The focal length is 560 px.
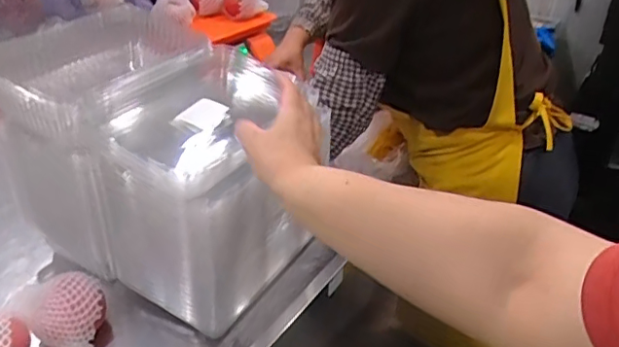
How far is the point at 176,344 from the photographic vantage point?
0.692 metres

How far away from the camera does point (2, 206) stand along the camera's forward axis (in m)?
0.903

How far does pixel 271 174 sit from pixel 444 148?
42.2 centimetres

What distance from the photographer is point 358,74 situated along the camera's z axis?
31.94 inches

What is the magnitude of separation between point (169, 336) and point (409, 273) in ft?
1.298

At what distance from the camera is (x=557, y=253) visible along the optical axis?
35.7cm

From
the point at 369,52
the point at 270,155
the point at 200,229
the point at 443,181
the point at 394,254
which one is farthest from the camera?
the point at 443,181

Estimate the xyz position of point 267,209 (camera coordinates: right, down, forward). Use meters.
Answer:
(-0.052, 0.044, 0.682)

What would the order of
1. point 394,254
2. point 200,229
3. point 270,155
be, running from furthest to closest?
point 200,229 > point 270,155 > point 394,254

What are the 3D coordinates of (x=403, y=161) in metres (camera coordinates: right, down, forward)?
(0.159, -0.020, 0.944)

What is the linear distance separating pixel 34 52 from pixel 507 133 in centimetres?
66.5

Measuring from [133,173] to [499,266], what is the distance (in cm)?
38.8

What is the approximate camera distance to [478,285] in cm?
37.9

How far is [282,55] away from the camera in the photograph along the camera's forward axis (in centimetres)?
122.5

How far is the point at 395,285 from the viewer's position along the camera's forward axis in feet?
1.434

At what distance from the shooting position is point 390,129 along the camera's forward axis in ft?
3.198

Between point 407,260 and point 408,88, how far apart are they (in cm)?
43.0

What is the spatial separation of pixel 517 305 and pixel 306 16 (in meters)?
0.902

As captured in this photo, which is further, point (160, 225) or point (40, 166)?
point (40, 166)

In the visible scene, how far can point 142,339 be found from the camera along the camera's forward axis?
70.1cm

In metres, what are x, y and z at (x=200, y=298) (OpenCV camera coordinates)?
(-0.128, 0.147, 0.655)

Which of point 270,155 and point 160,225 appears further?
point 160,225
